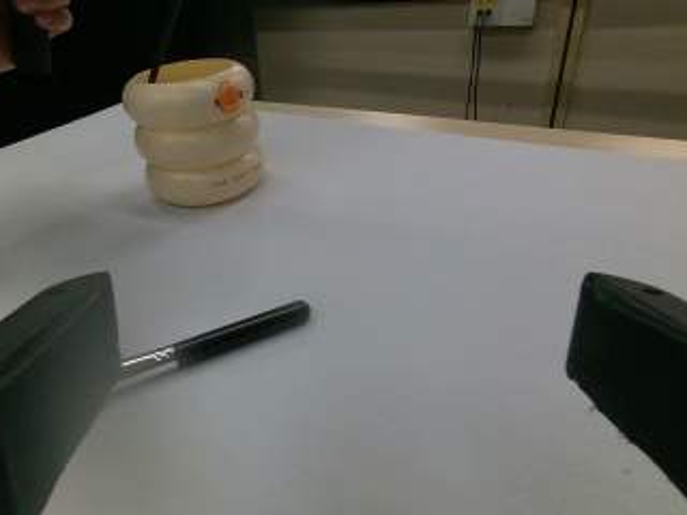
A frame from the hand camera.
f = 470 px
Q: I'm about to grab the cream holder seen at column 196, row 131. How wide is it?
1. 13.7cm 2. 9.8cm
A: 2.
